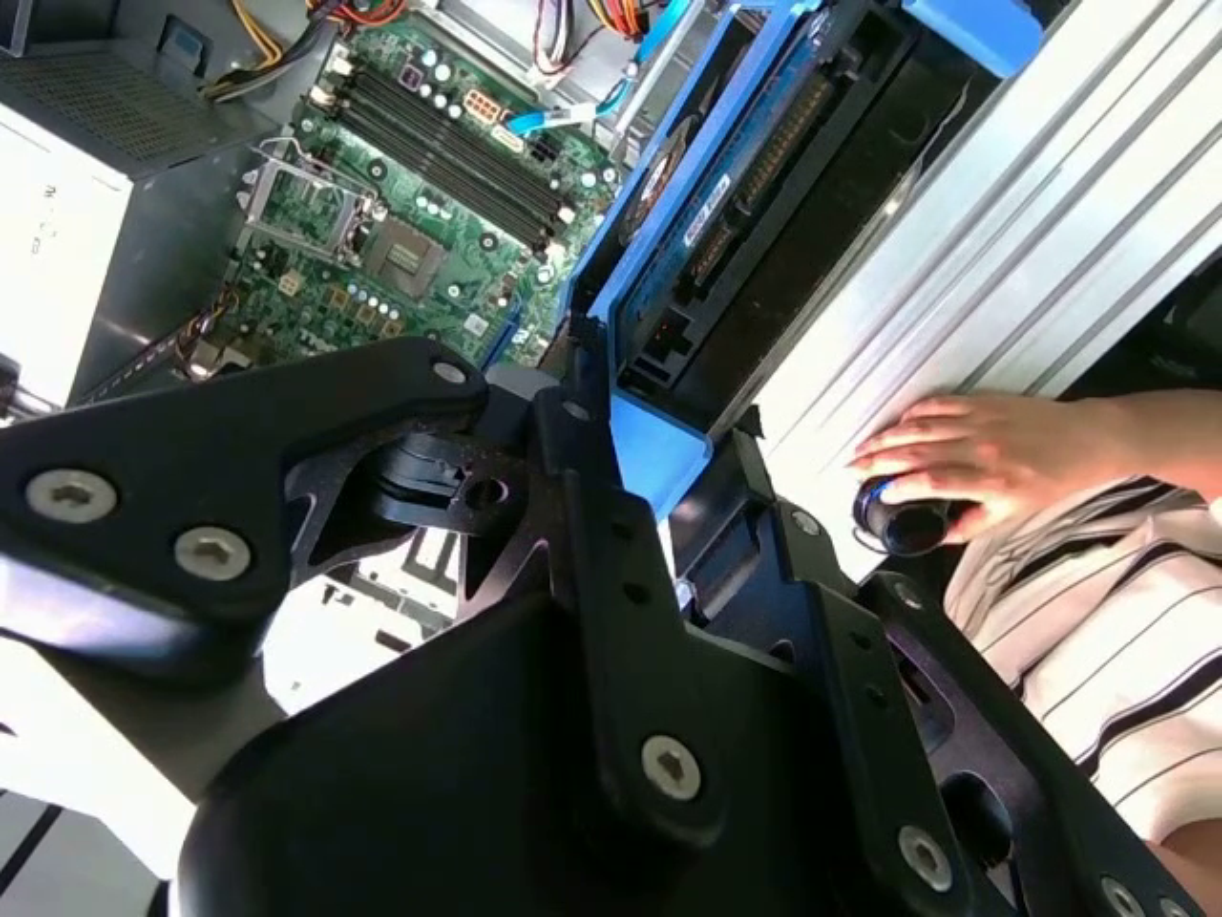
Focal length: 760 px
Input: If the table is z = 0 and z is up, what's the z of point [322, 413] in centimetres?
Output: 38.8
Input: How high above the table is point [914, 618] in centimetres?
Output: 37.9
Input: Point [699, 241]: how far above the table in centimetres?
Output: 32.8
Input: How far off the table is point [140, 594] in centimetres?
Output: 42.1
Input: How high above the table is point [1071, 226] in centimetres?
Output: 0.0
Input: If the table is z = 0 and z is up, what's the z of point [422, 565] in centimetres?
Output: 11.4
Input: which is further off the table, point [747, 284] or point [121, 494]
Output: point [121, 494]
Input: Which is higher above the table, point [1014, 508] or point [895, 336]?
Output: point [1014, 508]
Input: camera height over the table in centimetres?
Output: 46.5
